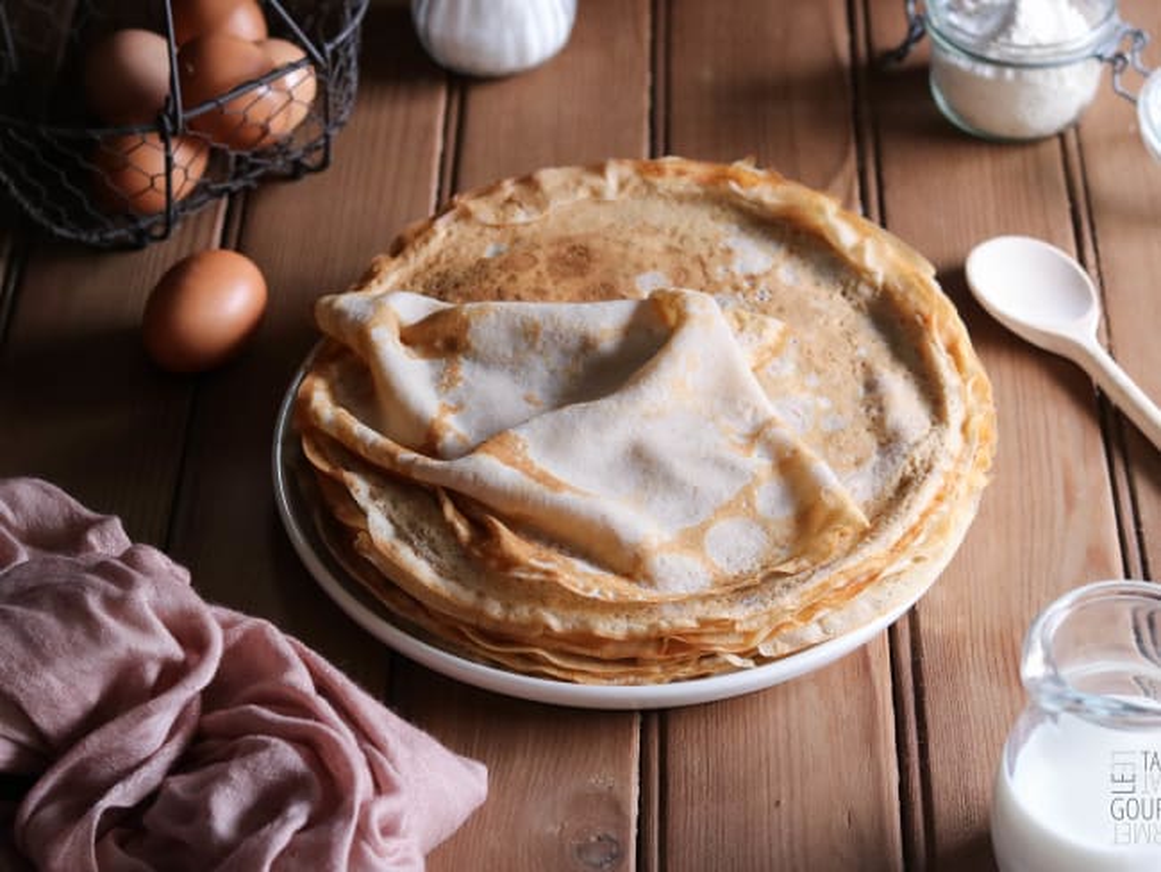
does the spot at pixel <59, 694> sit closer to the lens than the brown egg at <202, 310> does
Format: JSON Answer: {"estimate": true}
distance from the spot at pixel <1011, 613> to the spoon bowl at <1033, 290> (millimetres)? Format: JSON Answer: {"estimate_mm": 162}
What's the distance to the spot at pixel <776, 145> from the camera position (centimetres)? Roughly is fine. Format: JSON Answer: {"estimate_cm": 112}
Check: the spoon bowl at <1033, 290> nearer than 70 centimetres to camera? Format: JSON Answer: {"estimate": false}
